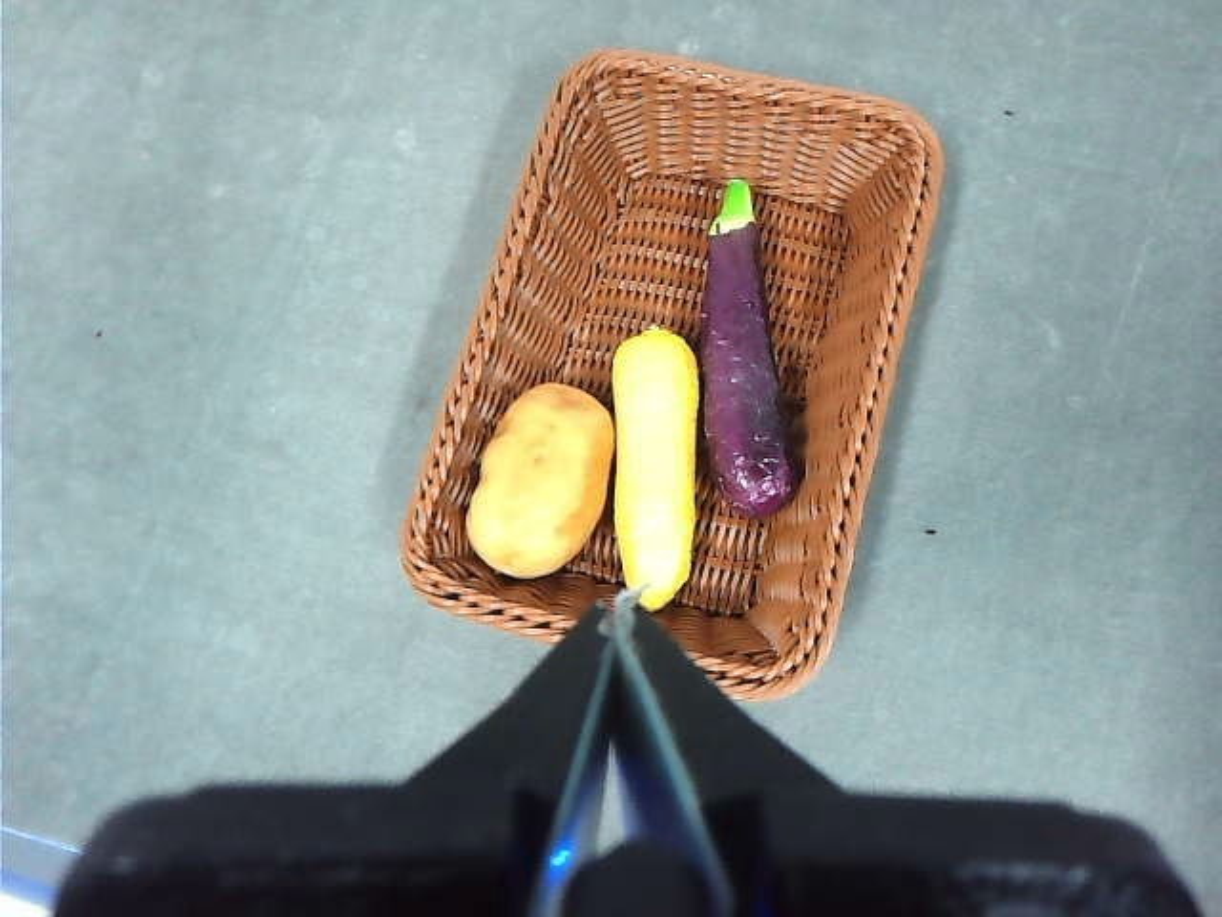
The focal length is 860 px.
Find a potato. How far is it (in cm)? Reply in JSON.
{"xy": [545, 467], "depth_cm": 38.4}
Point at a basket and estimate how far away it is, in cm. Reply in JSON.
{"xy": [642, 138], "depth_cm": 46.2}
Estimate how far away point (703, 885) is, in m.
0.069
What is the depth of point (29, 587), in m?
0.451
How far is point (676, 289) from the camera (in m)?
0.465
